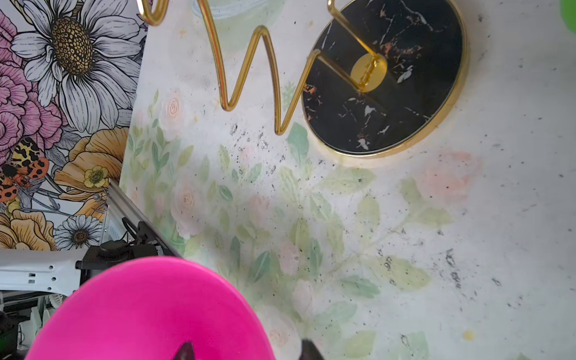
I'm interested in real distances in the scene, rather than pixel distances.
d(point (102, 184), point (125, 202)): 12.1 centimetres
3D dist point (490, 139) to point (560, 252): 9.0 centimetres
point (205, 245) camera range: 45.6 centimetres
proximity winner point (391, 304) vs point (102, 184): Point (391, 304)
